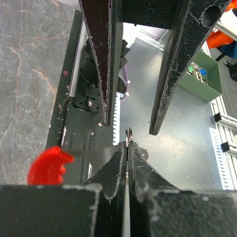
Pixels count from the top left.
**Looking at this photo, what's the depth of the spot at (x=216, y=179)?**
23.5 inches

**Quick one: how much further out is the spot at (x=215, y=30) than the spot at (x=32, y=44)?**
27.9 inches

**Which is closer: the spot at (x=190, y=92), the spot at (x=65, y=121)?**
The spot at (x=65, y=121)

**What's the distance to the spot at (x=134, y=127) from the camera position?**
21.2 inches

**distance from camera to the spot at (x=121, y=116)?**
21.0 inches

